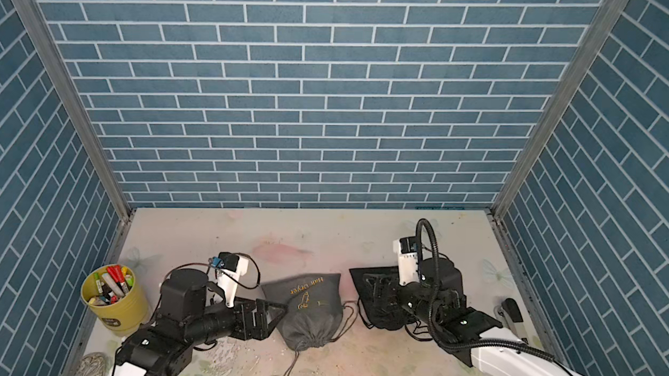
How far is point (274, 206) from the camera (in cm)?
125.8
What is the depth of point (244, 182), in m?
1.194
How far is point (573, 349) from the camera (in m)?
0.953
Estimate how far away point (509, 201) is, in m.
1.233
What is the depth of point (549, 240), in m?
1.044
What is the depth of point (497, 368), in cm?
56.6
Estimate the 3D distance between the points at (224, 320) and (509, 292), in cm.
80.7
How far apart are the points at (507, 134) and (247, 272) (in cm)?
83.8
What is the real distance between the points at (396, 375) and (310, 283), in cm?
29.8
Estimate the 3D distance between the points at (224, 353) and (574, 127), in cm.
100.4
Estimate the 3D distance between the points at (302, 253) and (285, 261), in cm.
5.8
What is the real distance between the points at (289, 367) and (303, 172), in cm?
56.0
